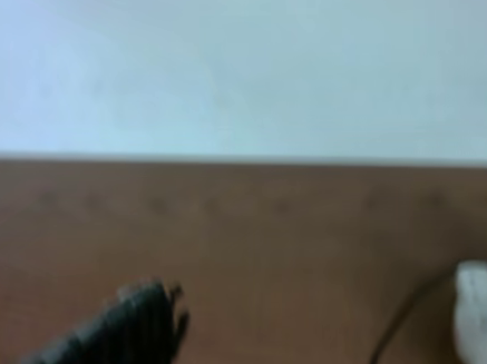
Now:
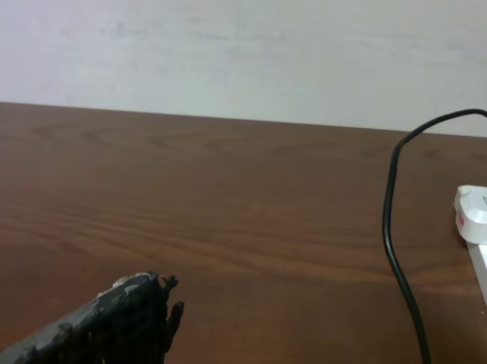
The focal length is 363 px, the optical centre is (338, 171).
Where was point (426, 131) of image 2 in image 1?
[432, 163]
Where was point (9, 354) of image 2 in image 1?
on the gripper
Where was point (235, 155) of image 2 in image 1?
[233, 214]
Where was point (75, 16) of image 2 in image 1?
[51, 69]
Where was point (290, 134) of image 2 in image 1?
[288, 176]
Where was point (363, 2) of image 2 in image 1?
[355, 41]
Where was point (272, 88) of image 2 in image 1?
[265, 128]
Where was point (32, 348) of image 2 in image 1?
on the gripper
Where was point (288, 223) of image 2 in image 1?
[285, 317]
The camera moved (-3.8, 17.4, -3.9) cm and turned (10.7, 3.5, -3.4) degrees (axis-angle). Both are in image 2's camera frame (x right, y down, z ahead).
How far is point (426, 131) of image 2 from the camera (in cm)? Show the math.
Match in image 1: (432, 163)
Lens distortion: small
Without the rotation = (432, 163) rotated by (-10.7, -3.5, 3.4) degrees = (408, 236)
Disparity in y = 236 - 131 = 105 px
Pixels from centre = 236 - 171 = 65 px
Depth = (focal length × move down - pixels from centre × move ahead) / disparity = (363 × 17.4 - 65 × (-3.9)) / 105 = (6316.2 - (-253.5)) / 105 = 6569.7 / 105 = 62.6 cm
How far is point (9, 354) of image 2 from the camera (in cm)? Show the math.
Match in image 1: it moves with the camera, so can't triangulate
Depth ≈ 6.2 cm
